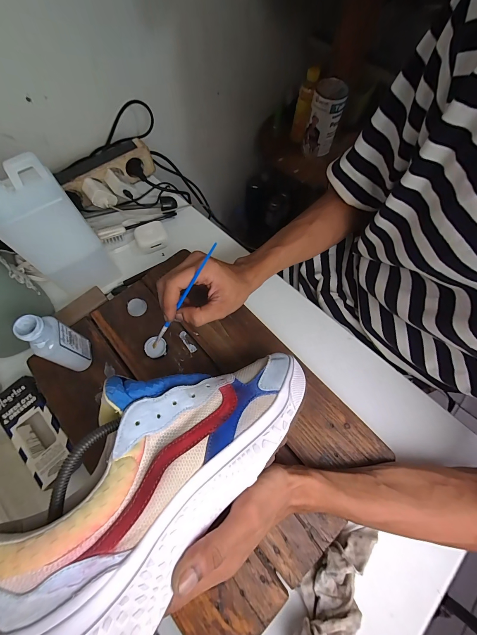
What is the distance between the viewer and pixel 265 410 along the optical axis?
0.25m

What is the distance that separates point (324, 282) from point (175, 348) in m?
0.28

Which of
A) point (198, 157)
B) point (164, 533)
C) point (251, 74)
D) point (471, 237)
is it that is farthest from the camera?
point (198, 157)

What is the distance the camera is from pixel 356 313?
435 mm

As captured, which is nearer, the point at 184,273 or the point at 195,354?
the point at 184,273

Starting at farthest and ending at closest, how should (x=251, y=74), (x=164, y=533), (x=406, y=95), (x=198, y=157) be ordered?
(x=198, y=157) > (x=251, y=74) > (x=406, y=95) > (x=164, y=533)

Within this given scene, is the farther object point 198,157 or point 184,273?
point 198,157

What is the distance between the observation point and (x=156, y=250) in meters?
0.49

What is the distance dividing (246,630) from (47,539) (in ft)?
0.78

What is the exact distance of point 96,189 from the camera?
1.563ft

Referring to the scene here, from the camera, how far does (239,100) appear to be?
0.86 m

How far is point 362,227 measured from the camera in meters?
0.42

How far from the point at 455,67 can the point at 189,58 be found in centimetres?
73.2

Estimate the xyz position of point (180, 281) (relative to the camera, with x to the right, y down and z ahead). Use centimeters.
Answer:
(-6.4, -4.0, 30.1)

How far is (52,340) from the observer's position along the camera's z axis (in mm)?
300

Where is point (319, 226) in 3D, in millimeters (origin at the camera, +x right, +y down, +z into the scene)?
(119, -133, 398)

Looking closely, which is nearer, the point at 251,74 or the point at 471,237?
the point at 471,237

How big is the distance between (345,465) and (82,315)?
407mm

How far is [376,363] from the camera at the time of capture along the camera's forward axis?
41.3cm

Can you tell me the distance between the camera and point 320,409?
34.4cm

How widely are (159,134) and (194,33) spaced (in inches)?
10.85

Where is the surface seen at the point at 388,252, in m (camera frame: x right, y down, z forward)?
(0.186, -0.080, 0.337)

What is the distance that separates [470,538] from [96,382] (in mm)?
442
